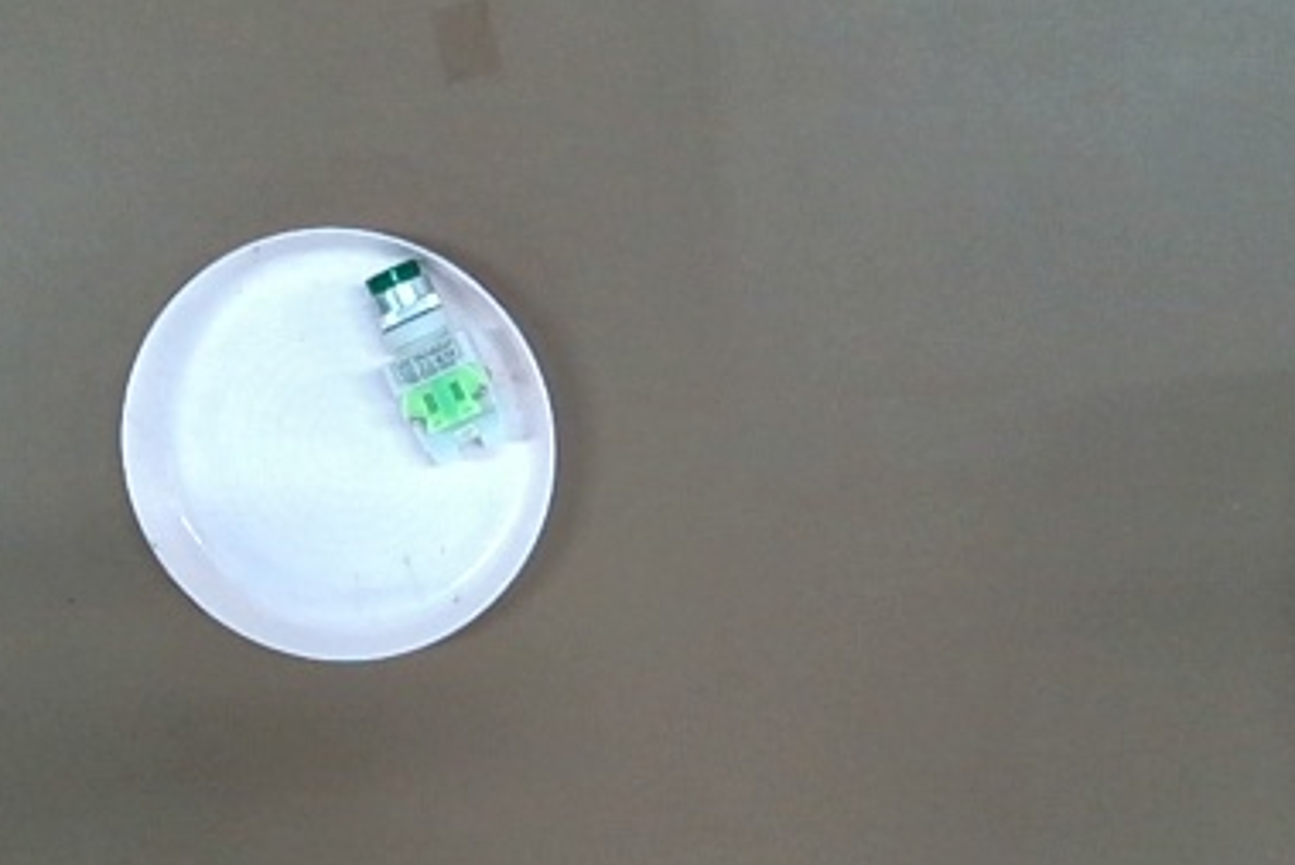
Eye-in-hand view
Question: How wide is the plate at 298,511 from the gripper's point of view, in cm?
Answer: 18.6 cm.

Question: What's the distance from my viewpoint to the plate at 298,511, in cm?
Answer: 58.1 cm.

